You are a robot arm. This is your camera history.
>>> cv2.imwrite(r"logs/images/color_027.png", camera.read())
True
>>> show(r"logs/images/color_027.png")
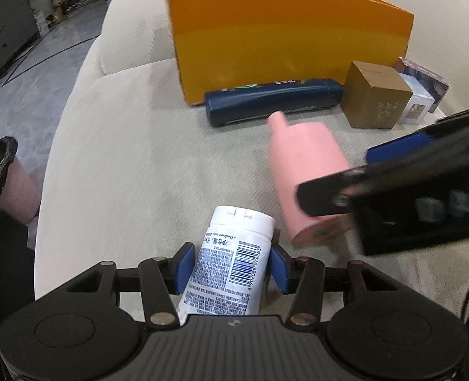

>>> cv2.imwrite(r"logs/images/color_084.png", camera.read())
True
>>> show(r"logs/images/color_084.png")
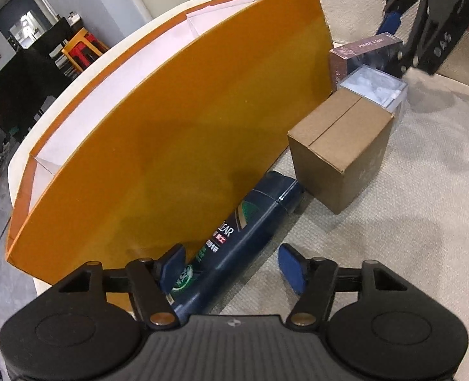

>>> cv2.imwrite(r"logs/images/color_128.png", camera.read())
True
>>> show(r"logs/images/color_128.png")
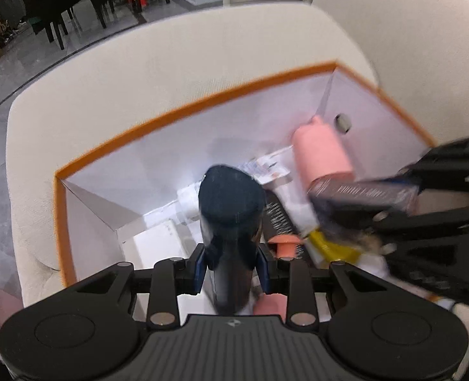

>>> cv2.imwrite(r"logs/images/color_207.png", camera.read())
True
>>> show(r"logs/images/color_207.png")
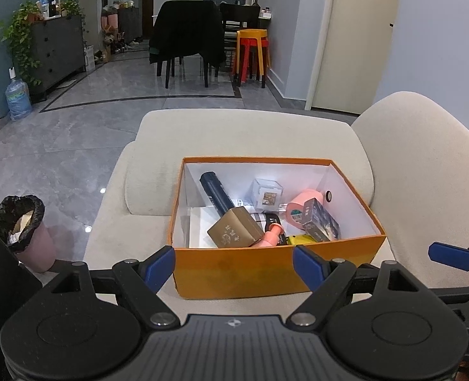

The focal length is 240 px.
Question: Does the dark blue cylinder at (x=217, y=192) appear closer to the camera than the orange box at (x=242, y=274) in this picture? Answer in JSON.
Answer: {"answer": false}

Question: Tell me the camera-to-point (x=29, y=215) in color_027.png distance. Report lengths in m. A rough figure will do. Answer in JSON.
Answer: {"answer_m": 0.56}

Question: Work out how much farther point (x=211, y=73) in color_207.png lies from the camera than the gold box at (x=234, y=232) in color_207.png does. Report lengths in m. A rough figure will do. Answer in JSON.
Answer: {"answer_m": 2.10}

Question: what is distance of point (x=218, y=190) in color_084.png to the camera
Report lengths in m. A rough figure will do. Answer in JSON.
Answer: {"answer_m": 0.17}

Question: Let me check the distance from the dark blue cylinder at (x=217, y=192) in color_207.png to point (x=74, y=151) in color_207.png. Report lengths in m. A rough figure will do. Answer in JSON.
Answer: {"answer_m": 1.26}

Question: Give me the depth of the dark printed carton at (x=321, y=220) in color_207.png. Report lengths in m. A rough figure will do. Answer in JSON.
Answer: {"answer_m": 0.39}

